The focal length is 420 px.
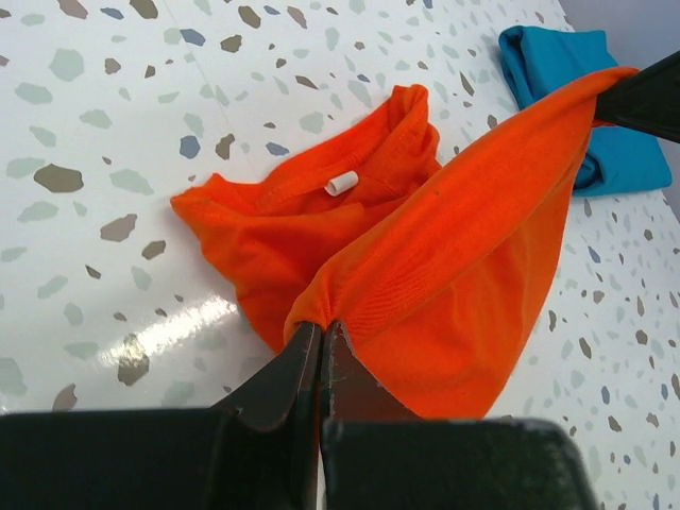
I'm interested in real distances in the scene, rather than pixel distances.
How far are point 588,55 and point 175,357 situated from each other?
1.820 ft

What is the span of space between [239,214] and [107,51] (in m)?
0.130

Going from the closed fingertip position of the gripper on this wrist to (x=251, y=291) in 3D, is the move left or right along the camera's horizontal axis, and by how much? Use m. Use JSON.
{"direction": "left", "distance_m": 0.045}

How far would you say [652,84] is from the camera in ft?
0.609

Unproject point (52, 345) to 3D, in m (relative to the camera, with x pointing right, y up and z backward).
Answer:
(-0.140, -0.042, -0.195)

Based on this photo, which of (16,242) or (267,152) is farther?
(267,152)

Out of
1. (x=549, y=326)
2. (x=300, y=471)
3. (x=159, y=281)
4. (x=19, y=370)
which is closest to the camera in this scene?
(x=300, y=471)

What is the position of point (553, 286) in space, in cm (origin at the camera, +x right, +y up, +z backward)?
(19.0, -2.6, -37.9)

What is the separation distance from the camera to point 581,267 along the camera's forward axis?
407 millimetres

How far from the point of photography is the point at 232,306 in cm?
23.9

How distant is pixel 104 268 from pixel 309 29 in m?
0.235

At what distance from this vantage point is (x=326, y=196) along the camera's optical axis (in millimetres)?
277

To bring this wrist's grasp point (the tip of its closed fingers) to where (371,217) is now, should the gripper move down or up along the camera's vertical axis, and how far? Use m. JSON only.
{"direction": "up", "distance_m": 0.051}

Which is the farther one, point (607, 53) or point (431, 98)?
point (607, 53)

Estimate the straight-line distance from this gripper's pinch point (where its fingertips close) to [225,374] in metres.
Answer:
0.106

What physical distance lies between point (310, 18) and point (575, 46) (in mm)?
344

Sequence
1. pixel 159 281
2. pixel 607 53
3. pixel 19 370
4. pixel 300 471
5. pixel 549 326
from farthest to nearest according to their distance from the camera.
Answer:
1. pixel 607 53
2. pixel 549 326
3. pixel 159 281
4. pixel 19 370
5. pixel 300 471

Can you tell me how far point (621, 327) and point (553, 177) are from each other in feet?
1.004

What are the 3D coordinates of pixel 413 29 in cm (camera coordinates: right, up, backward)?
(6.2, 21.2, -38.1)

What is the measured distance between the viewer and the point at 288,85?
298 mm

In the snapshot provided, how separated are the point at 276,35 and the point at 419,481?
33.4cm

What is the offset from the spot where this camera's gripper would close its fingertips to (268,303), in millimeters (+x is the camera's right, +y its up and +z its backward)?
(-36, -1, -84)

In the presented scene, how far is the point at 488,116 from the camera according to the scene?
400 millimetres

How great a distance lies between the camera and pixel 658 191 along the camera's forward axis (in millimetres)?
527

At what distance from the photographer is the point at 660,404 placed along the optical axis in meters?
0.411

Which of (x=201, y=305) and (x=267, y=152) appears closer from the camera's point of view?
(x=201, y=305)

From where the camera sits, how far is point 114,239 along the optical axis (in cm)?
21.9
